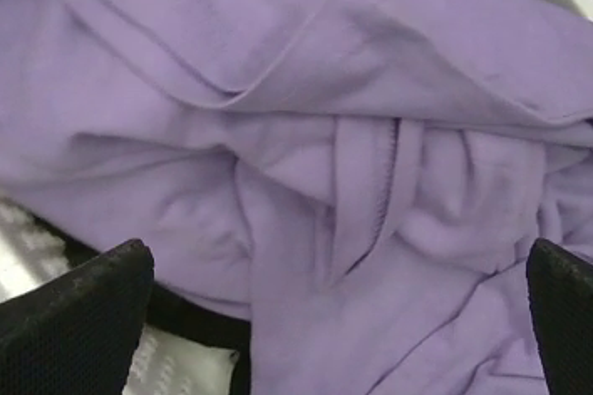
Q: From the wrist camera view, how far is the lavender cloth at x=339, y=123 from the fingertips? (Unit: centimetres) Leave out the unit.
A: 6.9
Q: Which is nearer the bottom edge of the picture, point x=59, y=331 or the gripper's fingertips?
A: point x=59, y=331
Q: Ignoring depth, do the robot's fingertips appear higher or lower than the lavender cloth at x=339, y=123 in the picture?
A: lower
